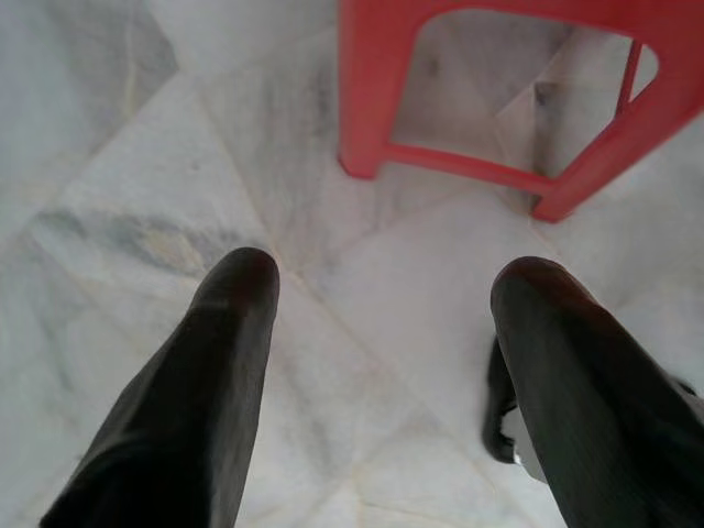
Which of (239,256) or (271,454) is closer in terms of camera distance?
(239,256)

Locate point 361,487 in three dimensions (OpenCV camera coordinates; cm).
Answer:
(1.1, 32.9, 64.2)

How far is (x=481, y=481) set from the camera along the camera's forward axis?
0.627 metres

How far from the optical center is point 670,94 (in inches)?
11.36

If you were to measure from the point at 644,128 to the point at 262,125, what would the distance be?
0.501 m

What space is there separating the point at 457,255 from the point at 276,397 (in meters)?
0.337

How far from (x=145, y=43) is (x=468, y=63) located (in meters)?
0.499

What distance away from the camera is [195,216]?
67.2 cm

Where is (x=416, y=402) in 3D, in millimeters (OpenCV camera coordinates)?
(90, 202, 638)

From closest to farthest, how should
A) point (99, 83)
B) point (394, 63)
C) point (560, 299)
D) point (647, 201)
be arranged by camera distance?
point (560, 299)
point (394, 63)
point (647, 201)
point (99, 83)

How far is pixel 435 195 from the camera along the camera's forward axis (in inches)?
25.39

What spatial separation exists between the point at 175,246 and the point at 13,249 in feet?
0.886

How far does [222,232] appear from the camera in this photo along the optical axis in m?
0.668

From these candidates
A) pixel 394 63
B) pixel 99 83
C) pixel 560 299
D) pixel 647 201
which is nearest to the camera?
pixel 560 299

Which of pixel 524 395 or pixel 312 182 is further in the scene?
pixel 312 182

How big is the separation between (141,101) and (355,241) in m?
0.401

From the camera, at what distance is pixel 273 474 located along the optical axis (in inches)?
25.71

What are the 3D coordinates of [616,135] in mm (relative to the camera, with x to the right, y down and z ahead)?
(218, -105, 364)

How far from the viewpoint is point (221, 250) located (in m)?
0.667

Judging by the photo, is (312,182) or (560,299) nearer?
(560,299)

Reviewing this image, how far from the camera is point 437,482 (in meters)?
0.631

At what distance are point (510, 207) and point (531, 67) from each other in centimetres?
20.8

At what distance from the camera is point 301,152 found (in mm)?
662
